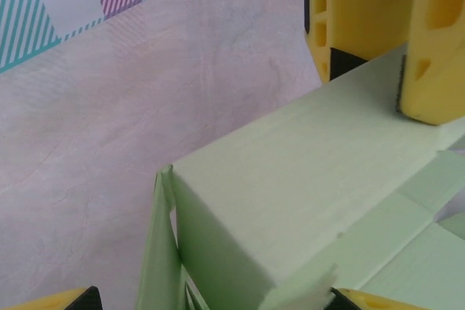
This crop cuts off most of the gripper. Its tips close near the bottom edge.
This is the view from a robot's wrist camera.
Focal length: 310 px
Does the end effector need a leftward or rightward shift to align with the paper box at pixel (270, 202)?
Right.
